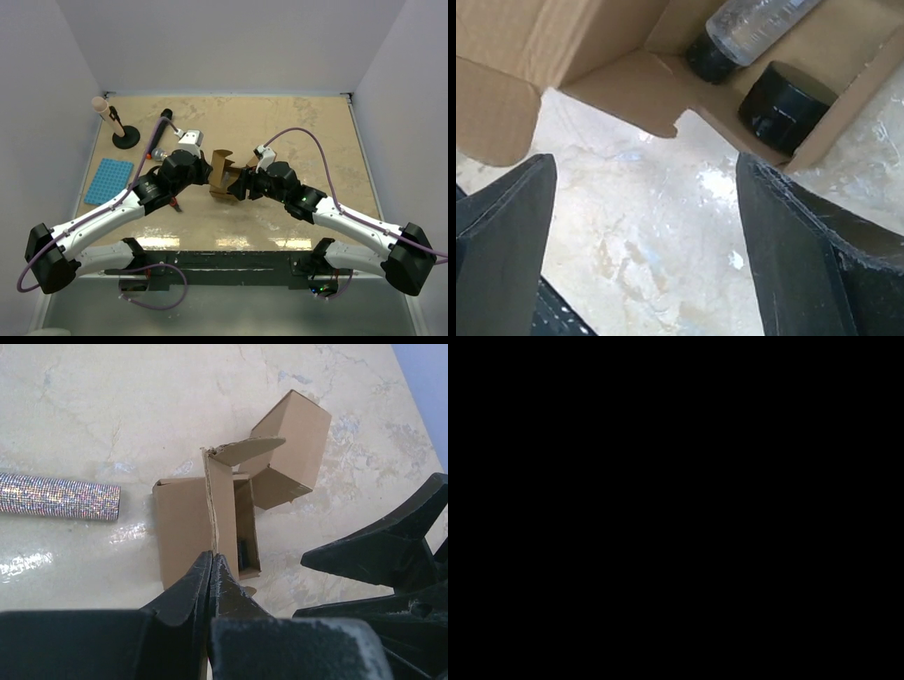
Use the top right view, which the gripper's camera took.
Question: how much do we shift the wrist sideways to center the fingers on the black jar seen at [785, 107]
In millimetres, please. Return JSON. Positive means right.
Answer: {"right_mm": 68}

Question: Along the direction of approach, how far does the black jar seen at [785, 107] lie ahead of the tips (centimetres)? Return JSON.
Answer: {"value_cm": 6.4}

